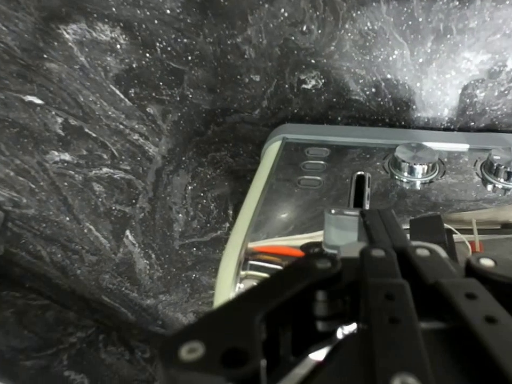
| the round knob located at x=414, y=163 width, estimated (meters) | 0.03 |
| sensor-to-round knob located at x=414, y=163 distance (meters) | 0.24 |
